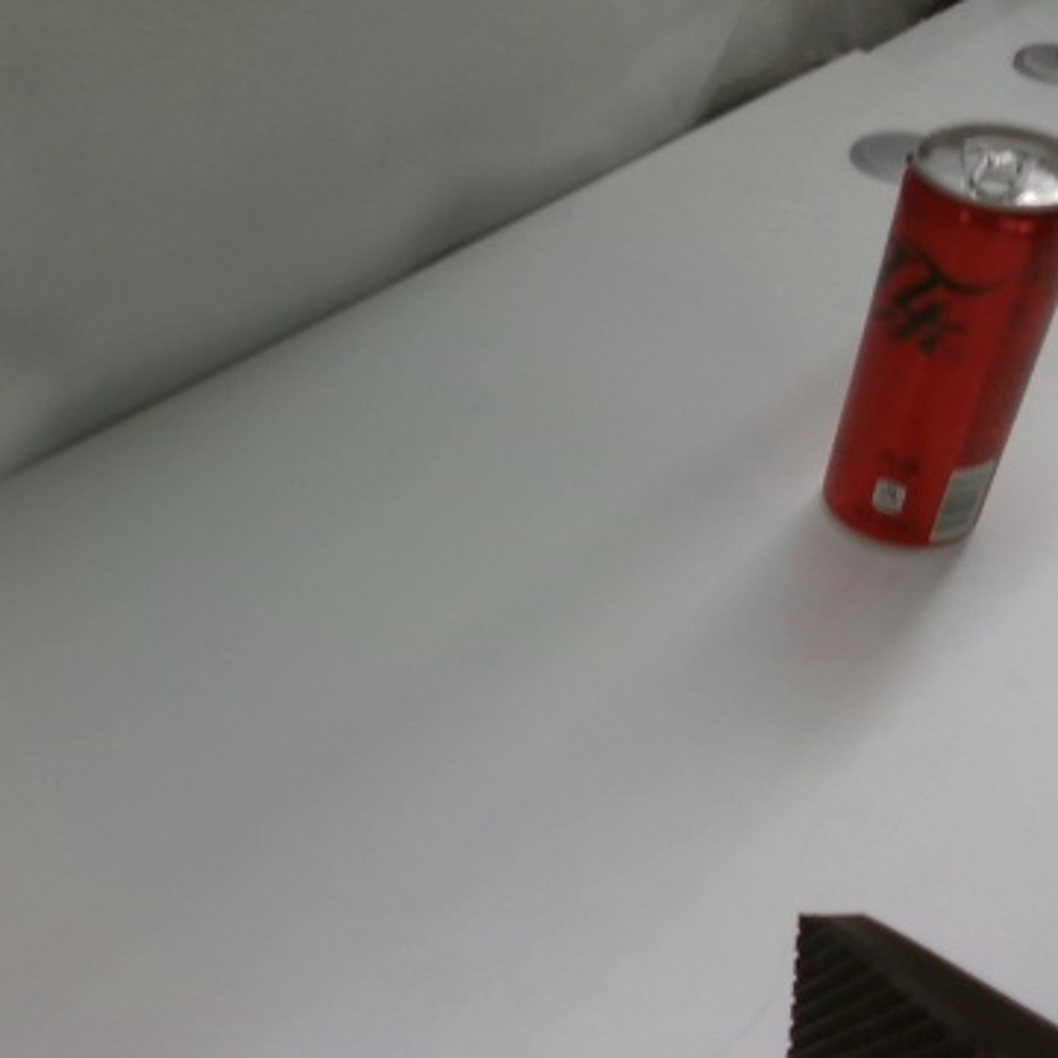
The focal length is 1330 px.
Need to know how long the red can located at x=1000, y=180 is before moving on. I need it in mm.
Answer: 138 mm.
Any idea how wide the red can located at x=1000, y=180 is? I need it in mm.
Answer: 51 mm.
